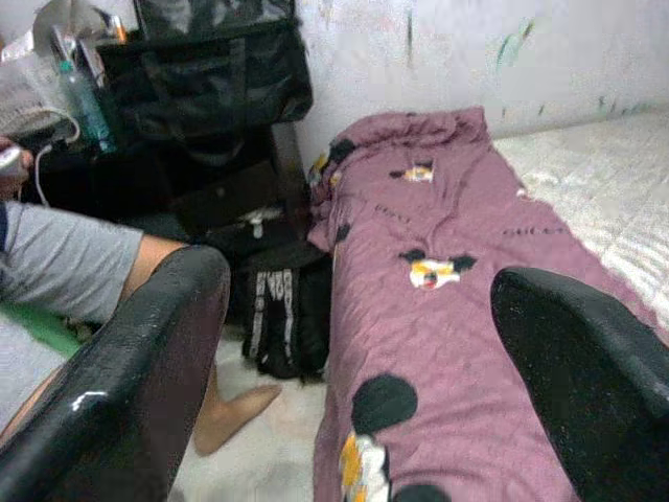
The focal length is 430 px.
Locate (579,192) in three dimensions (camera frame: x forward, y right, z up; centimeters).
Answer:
(96.5, 55.3, 12.9)

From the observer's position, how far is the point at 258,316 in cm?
111.5

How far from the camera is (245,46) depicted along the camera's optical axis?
2.995 ft

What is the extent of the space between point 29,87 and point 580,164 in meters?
1.45

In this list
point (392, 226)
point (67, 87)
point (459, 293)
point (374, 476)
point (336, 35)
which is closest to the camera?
point (374, 476)

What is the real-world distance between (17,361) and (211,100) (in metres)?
0.66

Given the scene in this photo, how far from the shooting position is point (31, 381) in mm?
488

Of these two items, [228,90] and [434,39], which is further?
[434,39]

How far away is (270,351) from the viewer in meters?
1.15

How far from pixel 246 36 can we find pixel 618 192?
881 mm

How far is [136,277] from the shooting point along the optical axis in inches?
31.68

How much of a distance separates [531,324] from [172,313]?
6.9 centimetres

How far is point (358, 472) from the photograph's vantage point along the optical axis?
49.6 cm

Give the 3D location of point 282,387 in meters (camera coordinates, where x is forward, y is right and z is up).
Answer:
(1.168, -0.149, -0.379)

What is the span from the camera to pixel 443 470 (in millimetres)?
436

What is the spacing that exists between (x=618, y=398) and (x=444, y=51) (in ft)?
4.65

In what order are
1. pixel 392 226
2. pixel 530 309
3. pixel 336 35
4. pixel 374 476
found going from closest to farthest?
pixel 530 309 → pixel 374 476 → pixel 392 226 → pixel 336 35

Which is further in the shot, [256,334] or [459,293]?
[256,334]

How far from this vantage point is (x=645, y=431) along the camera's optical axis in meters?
0.06

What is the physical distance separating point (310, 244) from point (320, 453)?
530mm

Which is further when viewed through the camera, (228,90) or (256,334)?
(256,334)

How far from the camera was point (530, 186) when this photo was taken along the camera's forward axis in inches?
40.84

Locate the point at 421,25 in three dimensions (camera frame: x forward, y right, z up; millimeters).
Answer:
(1268, 254, 671)
